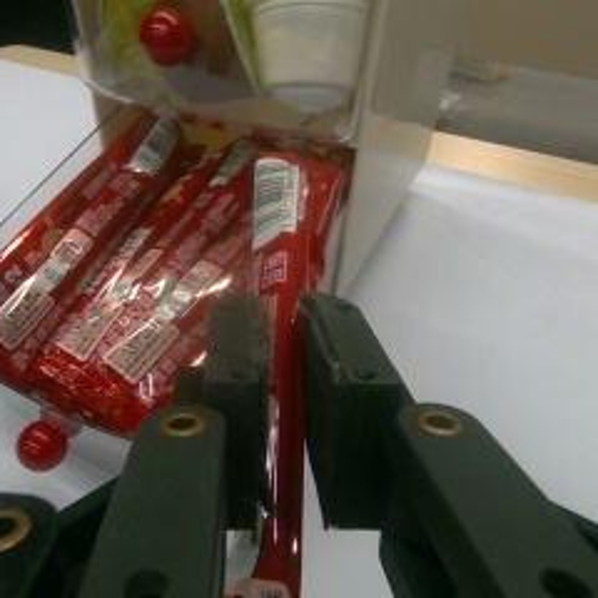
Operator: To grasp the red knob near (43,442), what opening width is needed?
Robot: 0.6 in
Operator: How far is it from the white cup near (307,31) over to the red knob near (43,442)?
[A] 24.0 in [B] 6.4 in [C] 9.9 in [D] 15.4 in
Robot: B
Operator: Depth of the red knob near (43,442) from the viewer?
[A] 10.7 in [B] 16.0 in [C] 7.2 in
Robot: C
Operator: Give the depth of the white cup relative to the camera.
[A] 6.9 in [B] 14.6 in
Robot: A
